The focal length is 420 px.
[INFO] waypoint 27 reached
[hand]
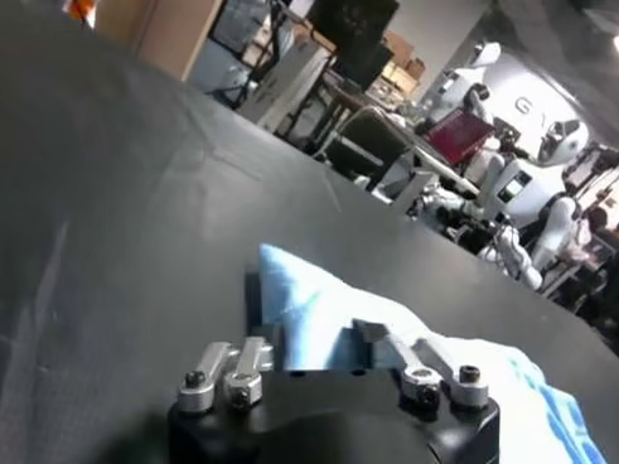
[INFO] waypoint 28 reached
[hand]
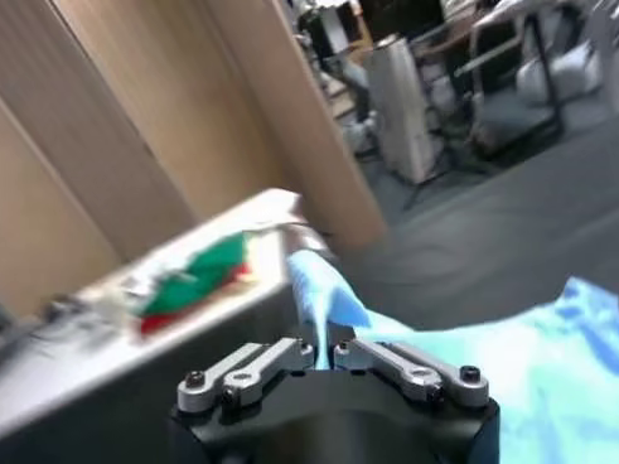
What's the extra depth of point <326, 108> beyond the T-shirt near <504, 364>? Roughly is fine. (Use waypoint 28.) 108 cm
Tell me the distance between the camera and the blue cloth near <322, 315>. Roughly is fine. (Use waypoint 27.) 24 cm
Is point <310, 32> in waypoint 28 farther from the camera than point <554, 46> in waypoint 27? no
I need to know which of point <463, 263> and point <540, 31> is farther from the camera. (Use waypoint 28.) point <540, 31>
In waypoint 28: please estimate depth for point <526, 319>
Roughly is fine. 34 cm
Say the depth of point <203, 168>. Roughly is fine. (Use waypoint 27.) 37 cm
